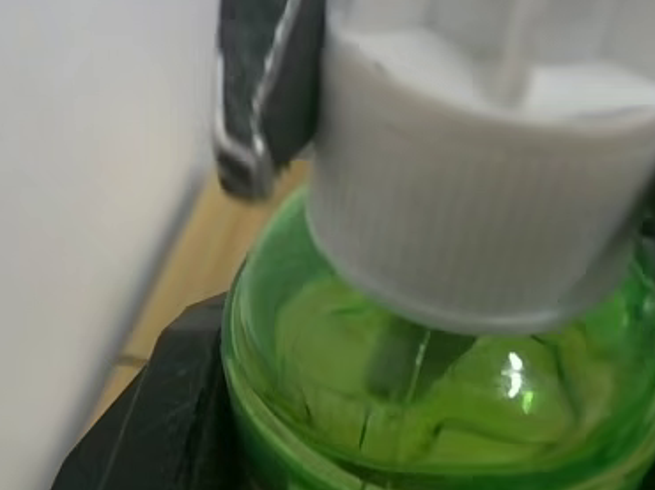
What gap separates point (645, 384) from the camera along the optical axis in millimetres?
61

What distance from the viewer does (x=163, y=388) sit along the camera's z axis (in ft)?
0.215

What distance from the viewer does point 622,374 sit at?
0.060 m

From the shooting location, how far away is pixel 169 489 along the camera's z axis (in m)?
0.057

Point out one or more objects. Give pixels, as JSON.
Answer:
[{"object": "green liquid bottle", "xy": [454, 441]}]

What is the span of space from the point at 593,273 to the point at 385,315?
0.056 feet

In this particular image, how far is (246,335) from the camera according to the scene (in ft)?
0.213

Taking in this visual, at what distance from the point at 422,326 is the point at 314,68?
0.88 inches

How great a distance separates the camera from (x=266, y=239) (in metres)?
0.069

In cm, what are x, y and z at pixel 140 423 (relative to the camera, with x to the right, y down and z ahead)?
(-1.7, 1.6, 6.3)

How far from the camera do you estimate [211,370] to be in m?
0.067

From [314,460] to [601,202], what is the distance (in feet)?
0.105

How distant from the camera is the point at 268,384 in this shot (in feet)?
0.205

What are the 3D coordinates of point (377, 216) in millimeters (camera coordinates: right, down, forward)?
(4, -2, 52)

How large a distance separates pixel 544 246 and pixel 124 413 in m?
0.040
